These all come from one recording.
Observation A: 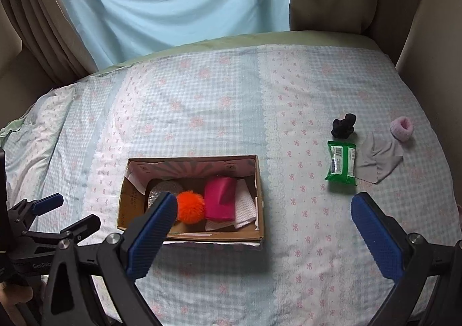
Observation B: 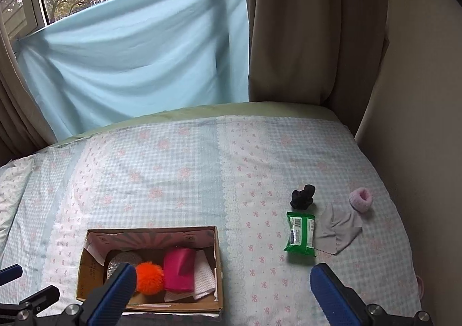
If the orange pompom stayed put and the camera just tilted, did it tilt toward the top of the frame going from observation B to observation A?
No
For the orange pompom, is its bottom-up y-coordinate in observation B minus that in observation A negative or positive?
Negative
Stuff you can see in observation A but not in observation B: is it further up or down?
Down
